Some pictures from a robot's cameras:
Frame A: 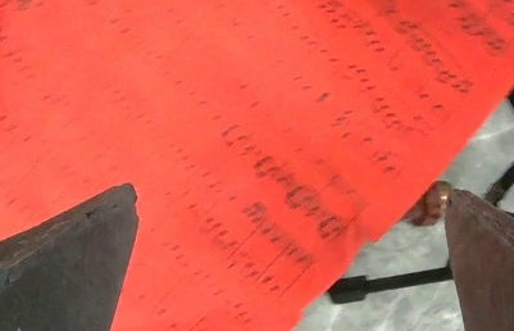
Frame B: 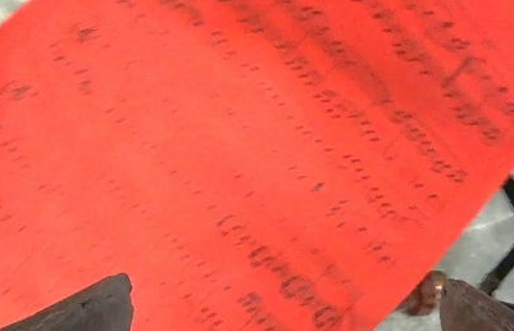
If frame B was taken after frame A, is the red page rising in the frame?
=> No.
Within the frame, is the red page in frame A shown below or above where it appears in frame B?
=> Above.
